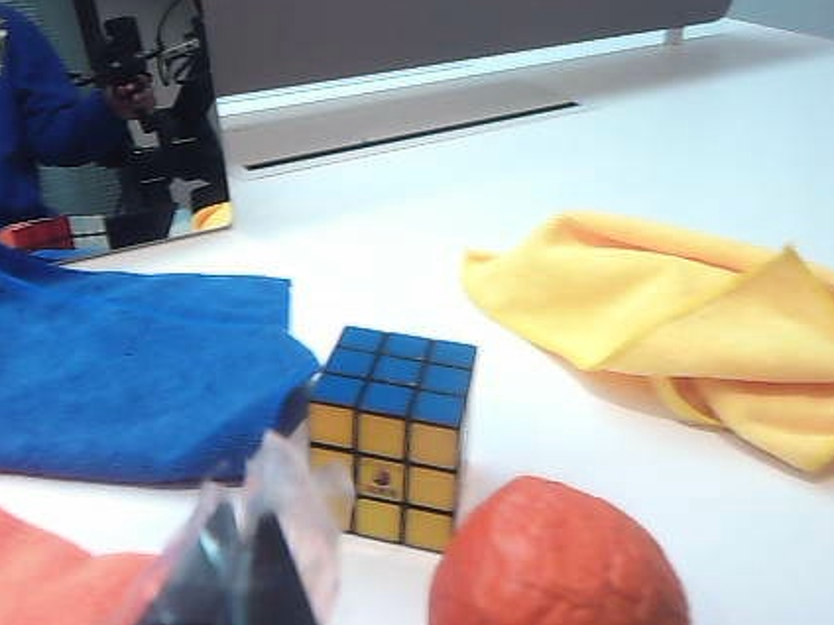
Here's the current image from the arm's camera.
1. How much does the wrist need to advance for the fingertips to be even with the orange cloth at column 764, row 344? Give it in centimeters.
About 25.4 cm.
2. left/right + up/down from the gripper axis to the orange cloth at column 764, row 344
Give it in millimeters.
Move the gripper 202 mm to the right and 178 mm down.
